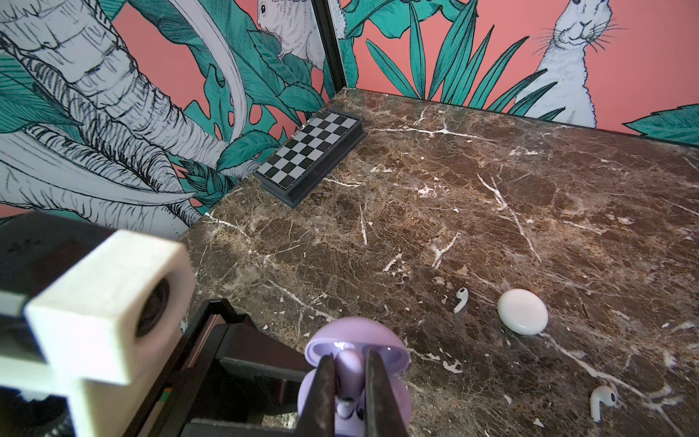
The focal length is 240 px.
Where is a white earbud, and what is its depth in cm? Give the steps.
Location: (603, 395)
Opposite edges: (590, 413), (611, 388)
Apparent span = sqrt((611 - 590)**2 + (413 - 388)**2) = 33 px
True span ~ 3.1 cm
Depth = focal length * true span / apparent span = 240 * 3.1 / 33 = 22.5 cm
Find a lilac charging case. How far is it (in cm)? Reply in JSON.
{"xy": [360, 334], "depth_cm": 11.1}
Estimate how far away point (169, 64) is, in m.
0.455
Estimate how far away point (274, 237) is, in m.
0.467
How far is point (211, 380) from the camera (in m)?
0.119
